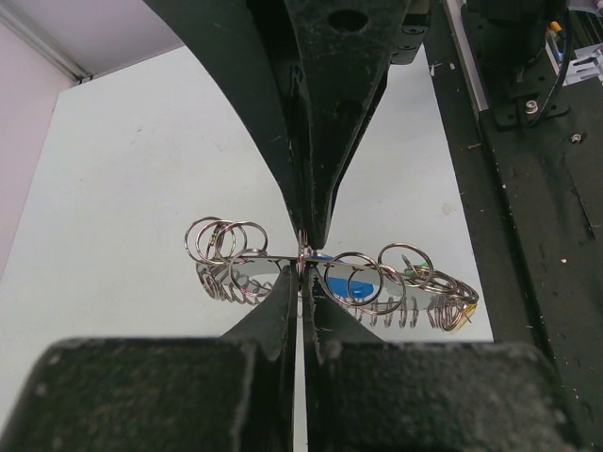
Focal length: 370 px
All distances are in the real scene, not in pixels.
Between point [575, 377] and point [295, 302], the distance is 12.2 inches.
Point [62, 81] appears at a camera distance of 30.2 inches.
Of point [562, 198] and point [575, 377], the camera is closer to point [575, 377].
The depth gap between point [569, 73] and the farther point [239, 139] is 5.3 inches.
Out of point [43, 186] and point [295, 302], the one further from the camera is point [43, 186].
